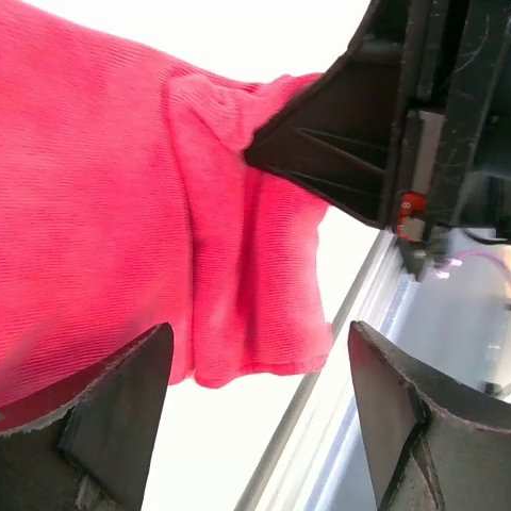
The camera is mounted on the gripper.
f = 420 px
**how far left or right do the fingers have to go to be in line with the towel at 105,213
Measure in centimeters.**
Approximately 5.9 centimeters to the left.

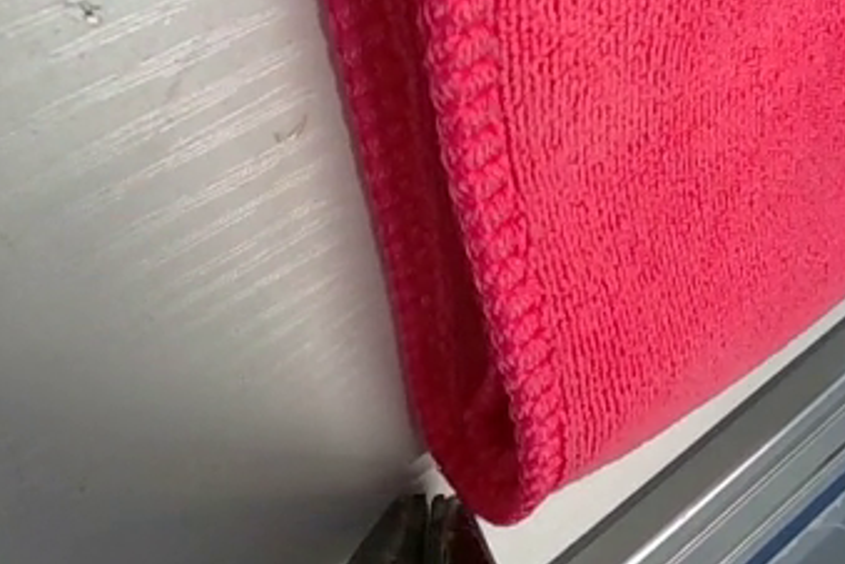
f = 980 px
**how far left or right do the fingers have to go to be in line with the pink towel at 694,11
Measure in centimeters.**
Approximately 3.1 centimeters to the right.

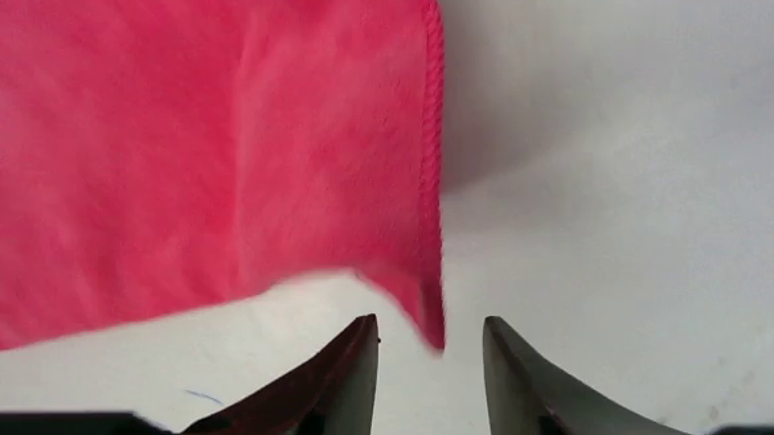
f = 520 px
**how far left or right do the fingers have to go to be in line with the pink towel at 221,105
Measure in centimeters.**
Approximately 9.6 centimeters to the left.

